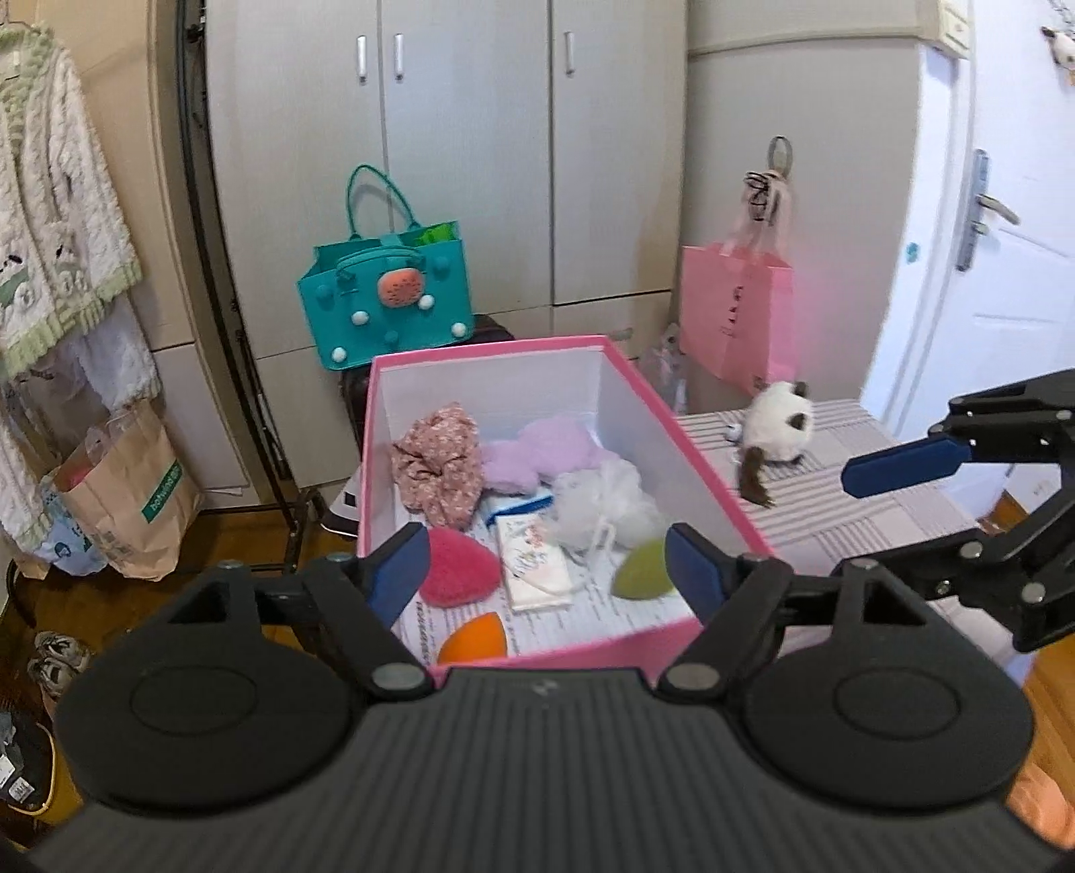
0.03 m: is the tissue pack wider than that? yes
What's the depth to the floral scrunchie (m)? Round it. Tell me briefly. Roughly 0.37 m from the viewpoint.
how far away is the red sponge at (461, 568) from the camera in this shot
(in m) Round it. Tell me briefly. Close to 0.32 m.
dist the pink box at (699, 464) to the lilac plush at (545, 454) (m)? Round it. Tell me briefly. I get 0.13 m.
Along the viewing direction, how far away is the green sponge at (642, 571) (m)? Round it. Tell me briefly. Close to 0.33 m.
